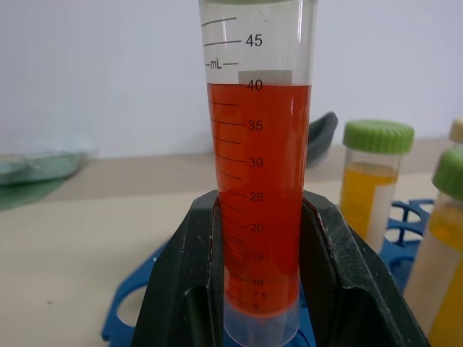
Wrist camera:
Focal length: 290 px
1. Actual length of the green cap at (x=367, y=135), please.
About 3.4 centimeters.
